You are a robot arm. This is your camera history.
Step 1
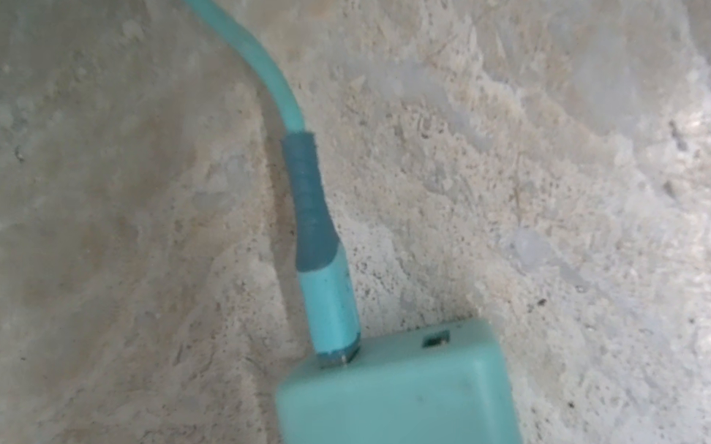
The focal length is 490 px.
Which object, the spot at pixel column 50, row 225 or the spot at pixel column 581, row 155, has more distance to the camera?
The spot at pixel column 50, row 225
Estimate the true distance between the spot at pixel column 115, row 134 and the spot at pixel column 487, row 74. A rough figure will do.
79 millimeters
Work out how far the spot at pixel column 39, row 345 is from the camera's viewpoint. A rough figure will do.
119 millimeters
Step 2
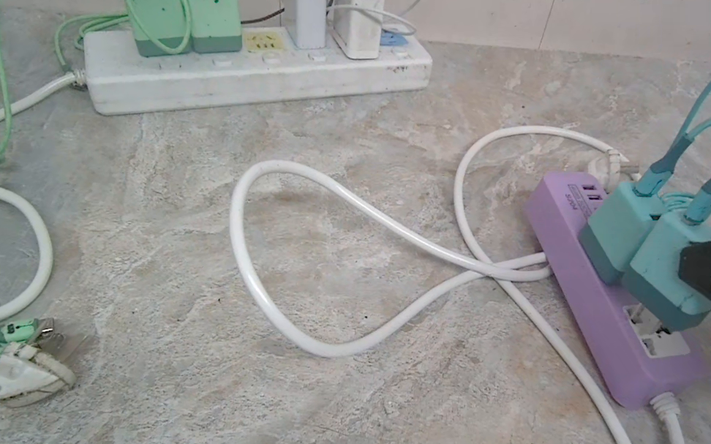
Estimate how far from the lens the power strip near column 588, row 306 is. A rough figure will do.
296 millimeters
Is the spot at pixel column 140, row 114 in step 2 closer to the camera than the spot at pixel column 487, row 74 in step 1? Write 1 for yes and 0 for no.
0
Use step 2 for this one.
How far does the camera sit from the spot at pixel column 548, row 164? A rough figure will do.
446 millimeters
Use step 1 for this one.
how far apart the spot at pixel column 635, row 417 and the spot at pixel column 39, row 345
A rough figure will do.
133 millimeters
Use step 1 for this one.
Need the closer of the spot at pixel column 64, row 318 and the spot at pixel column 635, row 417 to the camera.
The spot at pixel column 635, row 417
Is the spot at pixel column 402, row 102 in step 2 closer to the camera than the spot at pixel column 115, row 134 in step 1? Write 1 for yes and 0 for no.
0
